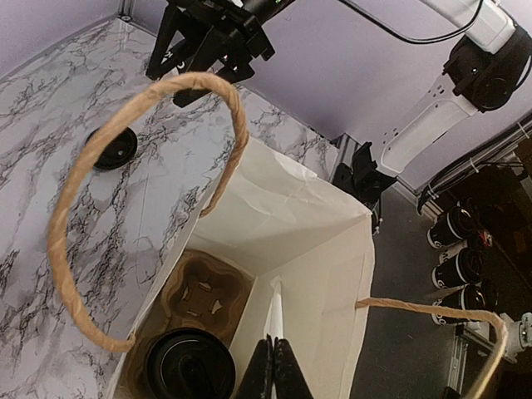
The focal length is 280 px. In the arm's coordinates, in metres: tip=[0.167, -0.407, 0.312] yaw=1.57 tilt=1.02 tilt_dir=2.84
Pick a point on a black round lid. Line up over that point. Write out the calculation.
Black round lid: at (189, 365)
Where the gripper would land: (193, 347)
Error right in the picture ≈ -0.004 m
Error up in the picture ≈ -0.017 m
Picture right, in the arm's axes = (cos(yaw), sin(yaw)) = (cos(1.57), sin(1.57)) = (0.001, 1.000)
Picture up, in the arm's axes = (-sin(yaw), cos(yaw)) = (-1.000, 0.001)
Move = error right · picture right + error up · picture up = -0.004 · (0.001, 1.000) + (-0.017) · (-1.000, 0.001) = (0.017, -0.004) m
Target = tip + move = (0.167, -0.407) + (0.017, -0.004) = (0.184, -0.411) m
Distance to move = √(0.017² + (-0.004)²) = 0.017 m
Lined up to begin with (within 0.02 m)? 0.017 < 0.02, so yes
